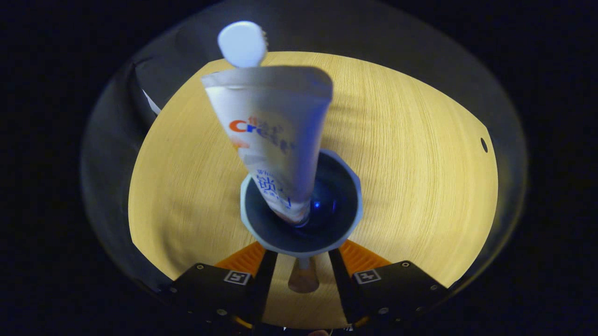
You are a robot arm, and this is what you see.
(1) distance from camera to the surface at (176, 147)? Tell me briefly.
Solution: It's 22.8cm away.
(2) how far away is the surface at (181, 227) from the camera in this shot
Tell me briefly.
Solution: About 19.0cm from the camera.
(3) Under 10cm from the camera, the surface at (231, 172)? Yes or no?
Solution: No
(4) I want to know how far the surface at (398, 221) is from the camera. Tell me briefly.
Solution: 17.7cm or so.
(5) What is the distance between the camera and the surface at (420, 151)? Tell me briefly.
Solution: Around 20.1cm.
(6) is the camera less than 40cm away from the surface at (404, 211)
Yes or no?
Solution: Yes
